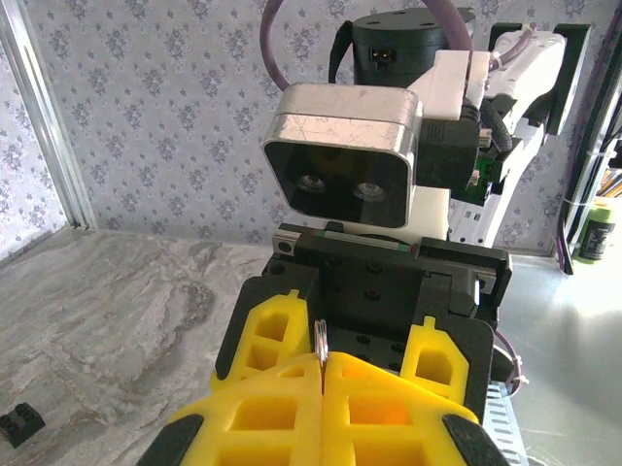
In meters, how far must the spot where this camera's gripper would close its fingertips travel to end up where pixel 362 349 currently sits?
0.080

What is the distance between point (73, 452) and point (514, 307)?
2.001 feet

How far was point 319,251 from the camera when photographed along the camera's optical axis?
0.493ft

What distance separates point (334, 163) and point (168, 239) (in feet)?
2.426

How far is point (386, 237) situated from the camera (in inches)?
6.34

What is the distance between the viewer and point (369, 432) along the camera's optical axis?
0.059 m

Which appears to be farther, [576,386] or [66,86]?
[66,86]

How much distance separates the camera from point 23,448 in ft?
1.315

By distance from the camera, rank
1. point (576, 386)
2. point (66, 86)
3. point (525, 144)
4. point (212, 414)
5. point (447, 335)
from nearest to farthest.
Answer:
point (212, 414) → point (447, 335) → point (525, 144) → point (576, 386) → point (66, 86)

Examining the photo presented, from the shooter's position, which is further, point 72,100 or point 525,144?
point 72,100

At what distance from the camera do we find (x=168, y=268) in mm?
687

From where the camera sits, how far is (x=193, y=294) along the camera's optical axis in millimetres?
623

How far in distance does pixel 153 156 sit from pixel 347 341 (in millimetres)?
748

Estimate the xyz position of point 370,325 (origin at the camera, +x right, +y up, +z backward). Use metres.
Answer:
(0.024, -0.040, -0.165)

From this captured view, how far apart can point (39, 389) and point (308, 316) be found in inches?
19.41

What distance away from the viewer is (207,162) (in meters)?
0.779

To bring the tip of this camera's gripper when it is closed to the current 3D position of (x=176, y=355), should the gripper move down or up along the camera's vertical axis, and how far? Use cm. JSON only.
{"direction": "down", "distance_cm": 12.9}

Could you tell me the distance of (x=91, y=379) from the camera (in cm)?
47.6

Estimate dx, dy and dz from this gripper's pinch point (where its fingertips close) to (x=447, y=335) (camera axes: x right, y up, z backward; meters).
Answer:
(0.041, 0.002, -0.030)

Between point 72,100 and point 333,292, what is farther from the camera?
point 72,100

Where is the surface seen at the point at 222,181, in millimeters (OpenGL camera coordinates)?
(-195, 110, -793)

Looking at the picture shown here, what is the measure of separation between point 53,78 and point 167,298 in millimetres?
518

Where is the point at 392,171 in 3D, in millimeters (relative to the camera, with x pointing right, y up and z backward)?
(20, 17, -101)

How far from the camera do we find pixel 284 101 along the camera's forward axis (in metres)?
0.108

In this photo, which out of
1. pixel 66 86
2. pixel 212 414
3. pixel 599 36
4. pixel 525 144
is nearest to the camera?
pixel 212 414

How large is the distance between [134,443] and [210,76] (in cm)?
58.8

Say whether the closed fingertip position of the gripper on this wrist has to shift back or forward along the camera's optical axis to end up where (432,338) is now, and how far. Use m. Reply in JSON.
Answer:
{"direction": "forward", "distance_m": 0.030}
